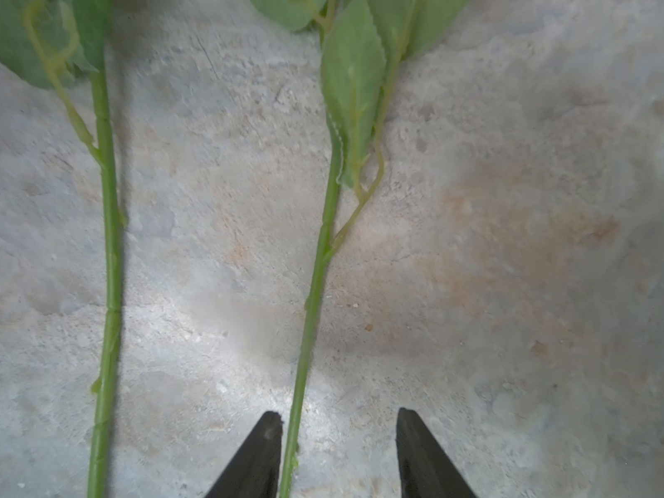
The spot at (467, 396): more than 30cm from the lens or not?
no

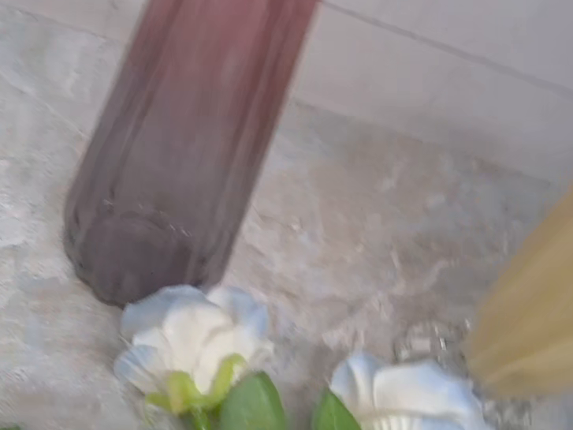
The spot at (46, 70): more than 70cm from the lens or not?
no

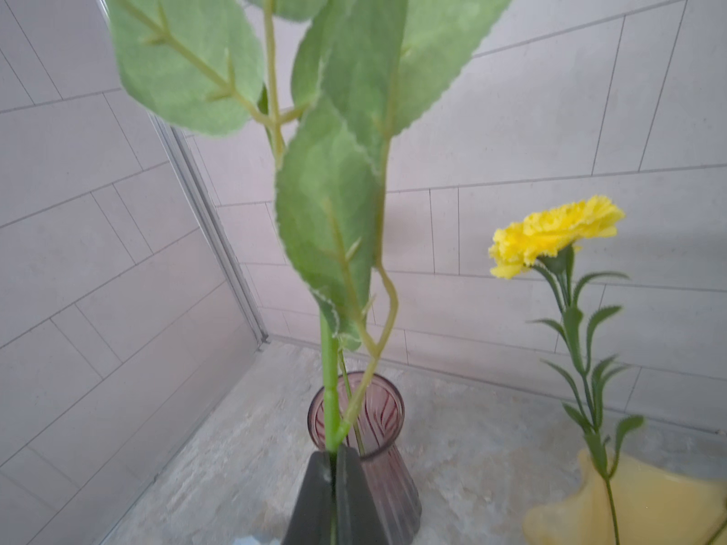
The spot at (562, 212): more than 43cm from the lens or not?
no

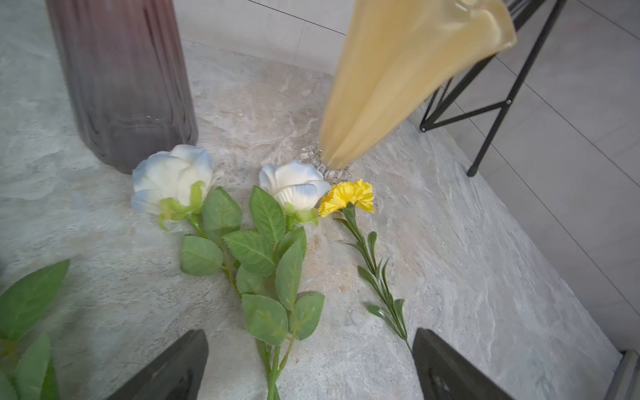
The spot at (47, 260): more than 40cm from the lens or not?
no

